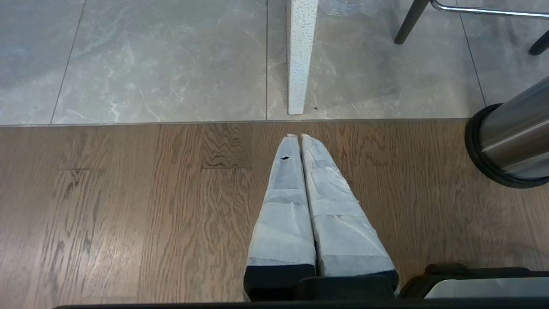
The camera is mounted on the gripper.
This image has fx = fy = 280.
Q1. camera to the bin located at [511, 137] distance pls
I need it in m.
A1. 0.617 m

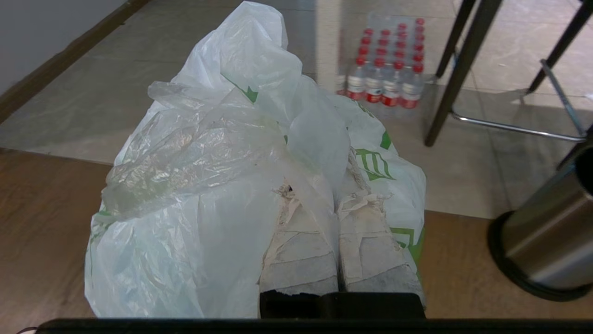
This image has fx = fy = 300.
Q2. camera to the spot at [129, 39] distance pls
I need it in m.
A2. 1.590 m

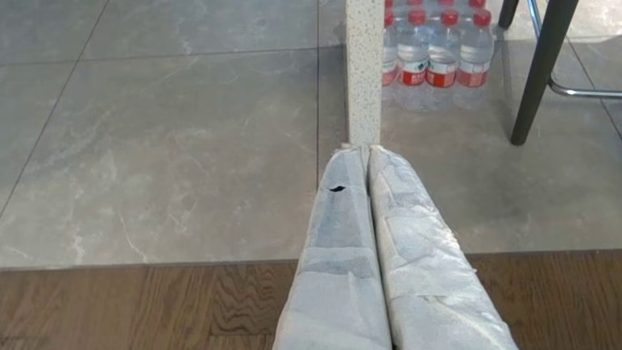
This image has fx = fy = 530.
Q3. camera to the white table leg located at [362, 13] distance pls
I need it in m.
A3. 0.561 m

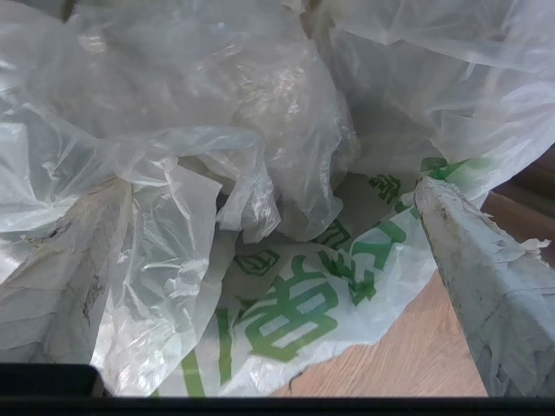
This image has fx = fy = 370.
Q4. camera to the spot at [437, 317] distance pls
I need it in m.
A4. 0.659 m

